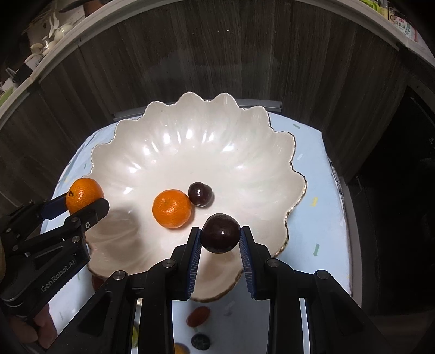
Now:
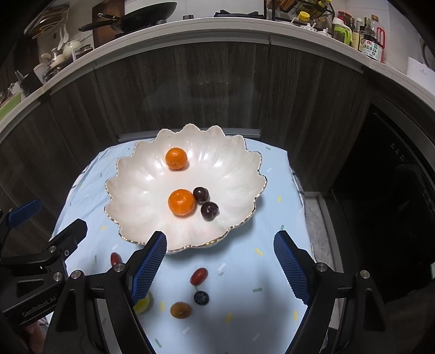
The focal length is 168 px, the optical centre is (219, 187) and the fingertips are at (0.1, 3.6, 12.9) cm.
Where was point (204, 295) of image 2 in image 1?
[203, 342]
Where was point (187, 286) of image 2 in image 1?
[183, 326]
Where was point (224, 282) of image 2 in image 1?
[232, 324]
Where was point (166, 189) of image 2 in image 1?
[158, 184]
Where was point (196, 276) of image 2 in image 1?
[194, 317]
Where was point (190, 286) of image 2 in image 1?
[187, 327]
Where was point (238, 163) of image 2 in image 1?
[257, 147]
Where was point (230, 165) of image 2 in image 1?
[246, 149]
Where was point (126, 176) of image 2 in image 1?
[104, 168]
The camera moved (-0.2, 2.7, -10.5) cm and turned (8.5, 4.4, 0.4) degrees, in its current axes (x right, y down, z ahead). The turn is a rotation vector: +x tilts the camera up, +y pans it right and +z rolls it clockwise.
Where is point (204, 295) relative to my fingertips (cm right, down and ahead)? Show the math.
In image 1: (203, 342)
Lens distortion: too large to triangulate
Estimated depth: about 19.6 cm
Right of the camera: about -2.2 cm
Down from the camera: about 15.0 cm
From the fingertips = (right, down, depth) - fingertips = (-2.2, 15.0, 19.6) - (0.1, 3.6, 12.9) = (-2.3, 11.4, 6.7) cm
If I closed now, would that point be between the fingertips? no
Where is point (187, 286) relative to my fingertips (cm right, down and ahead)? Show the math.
In image 1: (183, 326)
Lens distortion: too large to triangulate
Estimated depth: about 21.6 cm
Right of the camera: about -4.8 cm
Down from the camera: about 14.7 cm
From the fingertips = (right, down, depth) - fingertips = (-4.8, 14.7, 21.6) - (0.1, 3.6, 12.9) = (-4.9, 11.1, 8.7) cm
If I closed now, would that point be between the fingertips? no
